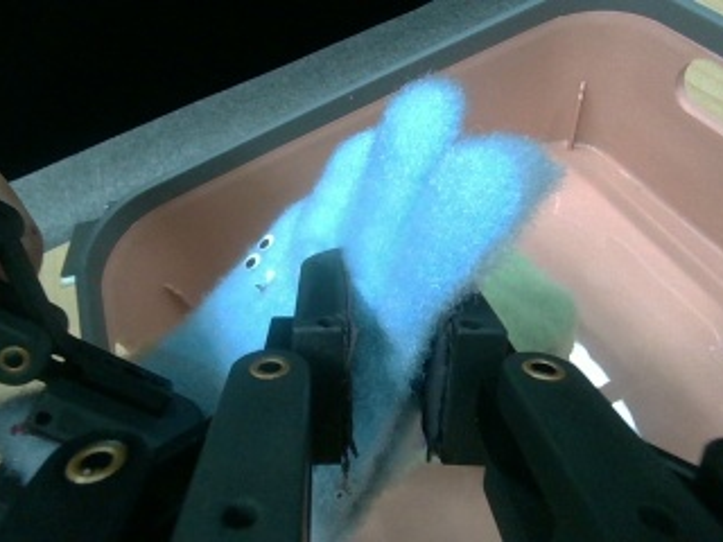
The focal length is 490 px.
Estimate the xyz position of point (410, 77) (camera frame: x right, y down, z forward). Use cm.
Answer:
(2.1, -8.6, 21.9)

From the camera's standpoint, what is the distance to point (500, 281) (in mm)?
192

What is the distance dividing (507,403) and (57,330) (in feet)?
0.277

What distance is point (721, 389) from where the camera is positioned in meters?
0.205

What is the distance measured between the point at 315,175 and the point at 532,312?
0.116m

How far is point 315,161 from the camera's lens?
0.229 m

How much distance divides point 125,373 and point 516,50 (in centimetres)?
21.7

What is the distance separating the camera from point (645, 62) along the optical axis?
224 millimetres

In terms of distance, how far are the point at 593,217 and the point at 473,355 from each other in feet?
0.693

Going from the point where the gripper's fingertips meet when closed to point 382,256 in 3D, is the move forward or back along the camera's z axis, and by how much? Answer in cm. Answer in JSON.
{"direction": "back", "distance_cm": 2.5}

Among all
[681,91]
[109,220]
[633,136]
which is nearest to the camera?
[109,220]

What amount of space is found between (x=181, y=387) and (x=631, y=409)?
179 millimetres

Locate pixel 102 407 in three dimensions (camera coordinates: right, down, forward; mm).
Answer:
(-51, 27, 93)

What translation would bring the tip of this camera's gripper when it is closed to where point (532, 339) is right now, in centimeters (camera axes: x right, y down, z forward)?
(5.8, 1.8, 6.4)

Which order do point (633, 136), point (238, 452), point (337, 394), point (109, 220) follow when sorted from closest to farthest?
point (238, 452), point (337, 394), point (109, 220), point (633, 136)

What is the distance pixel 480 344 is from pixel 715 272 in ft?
0.689

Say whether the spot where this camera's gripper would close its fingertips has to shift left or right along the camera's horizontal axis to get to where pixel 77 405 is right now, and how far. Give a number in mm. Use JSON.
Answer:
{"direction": "left", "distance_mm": 55}

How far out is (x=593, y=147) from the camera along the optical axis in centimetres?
27.7

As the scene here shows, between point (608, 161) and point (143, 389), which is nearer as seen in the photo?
point (143, 389)

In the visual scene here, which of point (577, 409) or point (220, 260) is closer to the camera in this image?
point (577, 409)

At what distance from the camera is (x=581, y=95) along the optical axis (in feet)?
0.846

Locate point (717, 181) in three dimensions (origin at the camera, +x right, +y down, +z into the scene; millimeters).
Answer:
(153, -39, 221)

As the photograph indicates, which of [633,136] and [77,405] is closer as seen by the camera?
[77,405]

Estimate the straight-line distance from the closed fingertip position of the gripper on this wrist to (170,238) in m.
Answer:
0.145

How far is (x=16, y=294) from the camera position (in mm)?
86

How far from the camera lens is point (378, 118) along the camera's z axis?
0.739ft

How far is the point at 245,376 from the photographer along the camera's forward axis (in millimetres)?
66
